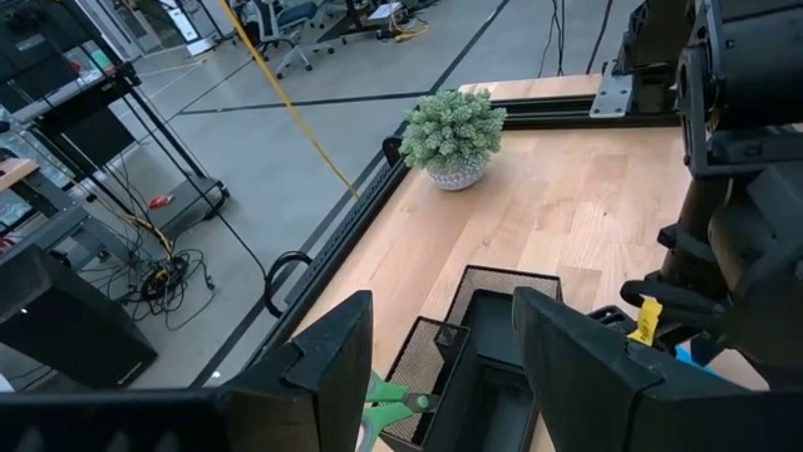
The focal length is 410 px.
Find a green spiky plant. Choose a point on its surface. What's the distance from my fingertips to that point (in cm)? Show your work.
Where the fingertips would meet: at (442, 301), depth ≈ 11.0 cm
Green spiky plant: at (453, 136), depth ≈ 56.8 cm
Forward = object depth − fingertip depth = 56.8 − 11.0 = 45.8 cm
Right of the fingertips ≈ 5.8 cm
Down from the fingertips ≈ -15.0 cm
Total distance = √(forward² + right² + down²) = √(45.8² + 5.8² + (-15.0)²) = 48.5 cm
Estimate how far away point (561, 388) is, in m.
0.080
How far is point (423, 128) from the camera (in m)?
0.579
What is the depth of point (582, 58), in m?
2.563
